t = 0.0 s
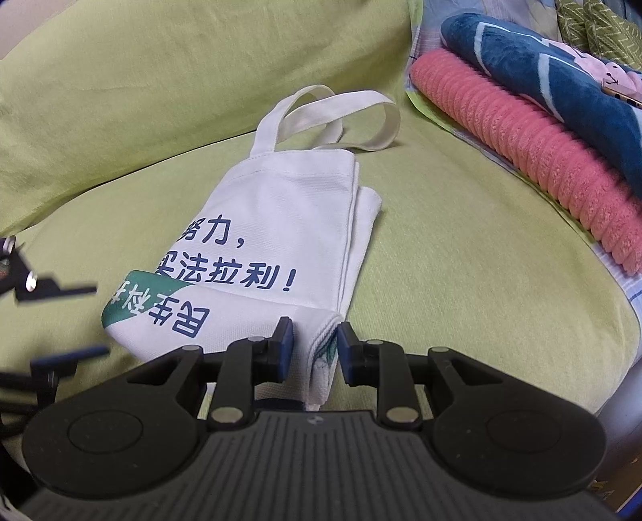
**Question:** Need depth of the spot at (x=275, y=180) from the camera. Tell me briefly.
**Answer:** Maybe 22 cm.

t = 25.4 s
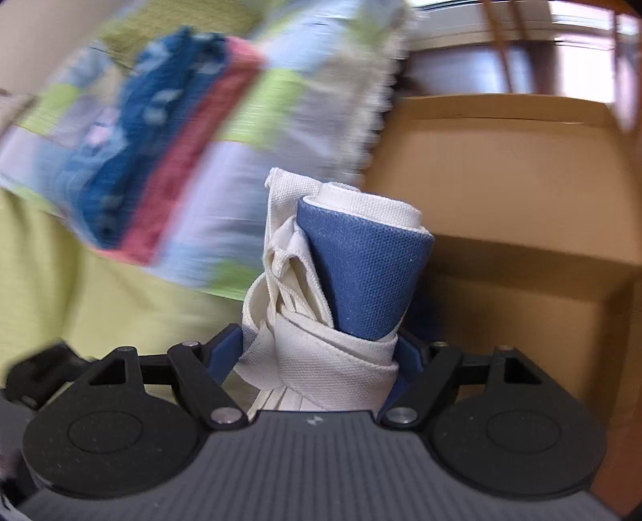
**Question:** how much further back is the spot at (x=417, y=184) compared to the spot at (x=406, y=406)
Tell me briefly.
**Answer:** Something like 26 cm.

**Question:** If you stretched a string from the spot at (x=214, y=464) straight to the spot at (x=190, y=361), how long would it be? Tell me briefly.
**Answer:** Just about 5 cm.

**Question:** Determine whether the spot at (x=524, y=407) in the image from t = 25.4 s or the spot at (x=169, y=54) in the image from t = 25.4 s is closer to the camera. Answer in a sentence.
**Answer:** The spot at (x=524, y=407) in the image from t = 25.4 s is closer.

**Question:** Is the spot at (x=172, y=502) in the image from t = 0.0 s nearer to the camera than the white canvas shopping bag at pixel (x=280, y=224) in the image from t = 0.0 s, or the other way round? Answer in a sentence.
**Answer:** The closer one is the spot at (x=172, y=502) in the image from t = 0.0 s.

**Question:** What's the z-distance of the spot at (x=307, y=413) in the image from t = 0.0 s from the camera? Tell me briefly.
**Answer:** About 6 cm from the camera.

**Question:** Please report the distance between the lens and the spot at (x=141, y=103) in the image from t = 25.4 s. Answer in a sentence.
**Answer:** The camera is 34 cm from the spot at (x=141, y=103) in the image from t = 25.4 s.

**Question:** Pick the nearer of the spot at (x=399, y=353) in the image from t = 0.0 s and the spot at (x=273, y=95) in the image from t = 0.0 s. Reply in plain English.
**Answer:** The spot at (x=399, y=353) in the image from t = 0.0 s, I think.

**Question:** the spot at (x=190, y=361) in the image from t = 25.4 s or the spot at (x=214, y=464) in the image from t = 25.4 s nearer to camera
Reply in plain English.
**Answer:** Looks like the spot at (x=214, y=464) in the image from t = 25.4 s.

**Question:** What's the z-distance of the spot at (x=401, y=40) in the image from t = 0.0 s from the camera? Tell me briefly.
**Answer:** 45 cm.

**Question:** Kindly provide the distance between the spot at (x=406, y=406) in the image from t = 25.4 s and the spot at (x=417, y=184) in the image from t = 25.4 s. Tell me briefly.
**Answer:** Estimated: 32 cm.

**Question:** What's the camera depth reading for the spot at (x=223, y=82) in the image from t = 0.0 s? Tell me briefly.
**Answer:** Close to 43 cm.

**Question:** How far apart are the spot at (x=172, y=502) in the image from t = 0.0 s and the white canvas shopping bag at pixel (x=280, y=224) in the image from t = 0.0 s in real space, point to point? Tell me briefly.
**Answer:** ~18 cm

